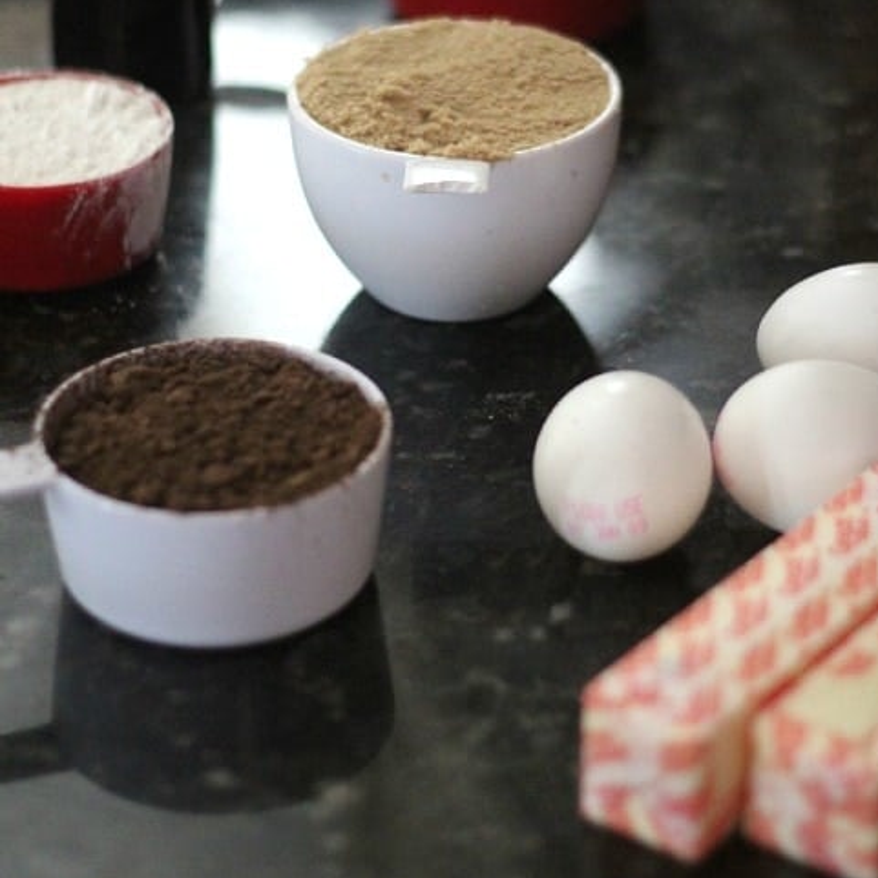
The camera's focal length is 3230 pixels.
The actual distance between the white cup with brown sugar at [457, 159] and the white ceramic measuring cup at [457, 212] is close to 0.6 in.
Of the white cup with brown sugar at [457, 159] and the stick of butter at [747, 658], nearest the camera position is the stick of butter.
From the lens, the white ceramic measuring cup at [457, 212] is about 33.3 in away.
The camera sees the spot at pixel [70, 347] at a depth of 34.6 in.
